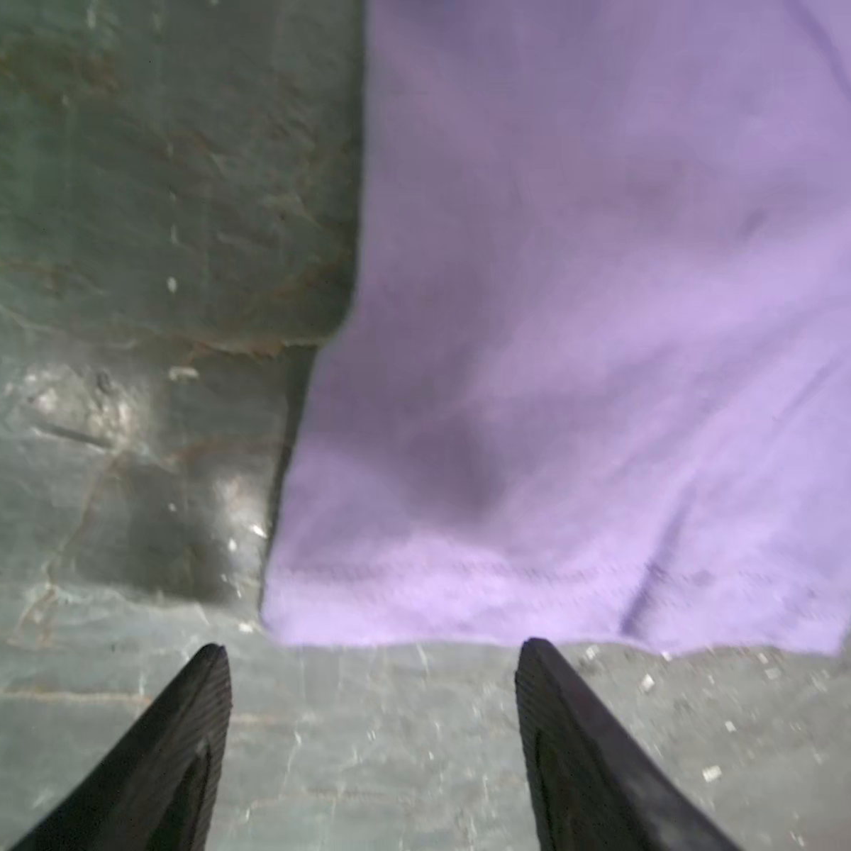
Query: How do I reposition the tool tip sideways and up or down so it's aimed at the lavender cloth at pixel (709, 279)? (Unit: millimeters)
Result: 69 to the right, 66 up
Query: If the gripper moves 10 mm in the direction it points, is it still short of the lavender cloth, or not?
Result: Yep.
